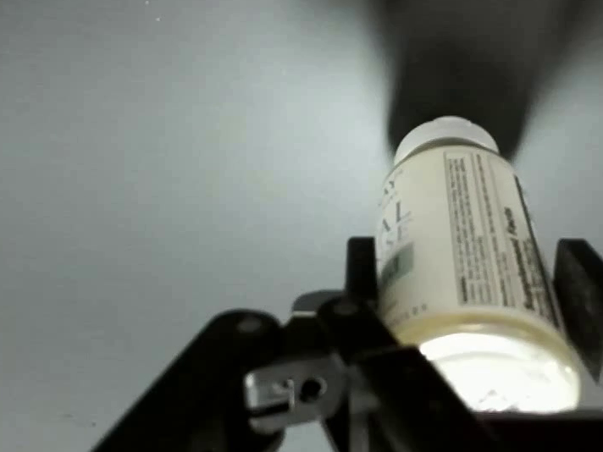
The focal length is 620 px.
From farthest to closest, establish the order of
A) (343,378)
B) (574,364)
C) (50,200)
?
(50,200), (574,364), (343,378)

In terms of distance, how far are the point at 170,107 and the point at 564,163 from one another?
0.147 m

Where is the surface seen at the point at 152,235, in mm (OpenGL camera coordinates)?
(-63, -4, -272)

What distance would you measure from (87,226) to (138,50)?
88 mm

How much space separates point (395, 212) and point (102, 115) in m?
0.125

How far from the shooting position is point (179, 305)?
0.297 meters

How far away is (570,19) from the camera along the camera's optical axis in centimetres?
19.2

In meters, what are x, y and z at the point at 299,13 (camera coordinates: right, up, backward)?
(-0.001, 0.070, -0.204)

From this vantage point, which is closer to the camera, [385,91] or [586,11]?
[586,11]

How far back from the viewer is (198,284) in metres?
0.288

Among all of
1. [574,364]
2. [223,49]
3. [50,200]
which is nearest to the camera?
[574,364]

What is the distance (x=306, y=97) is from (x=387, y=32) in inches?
1.48

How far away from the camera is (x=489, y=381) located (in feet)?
0.451

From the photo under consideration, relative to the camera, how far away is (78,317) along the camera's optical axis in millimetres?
312

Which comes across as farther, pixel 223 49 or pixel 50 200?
pixel 50 200

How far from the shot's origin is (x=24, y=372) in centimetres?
34.4

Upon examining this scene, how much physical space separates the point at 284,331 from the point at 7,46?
16.6 centimetres

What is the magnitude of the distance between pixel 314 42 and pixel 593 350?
0.131 metres

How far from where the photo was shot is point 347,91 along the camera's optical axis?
0.716 feet

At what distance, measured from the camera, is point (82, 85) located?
0.232m

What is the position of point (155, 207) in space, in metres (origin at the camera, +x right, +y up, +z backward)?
(-0.060, 0.008, -0.263)

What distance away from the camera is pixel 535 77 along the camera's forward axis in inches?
8.08

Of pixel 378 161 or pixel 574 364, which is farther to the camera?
pixel 378 161
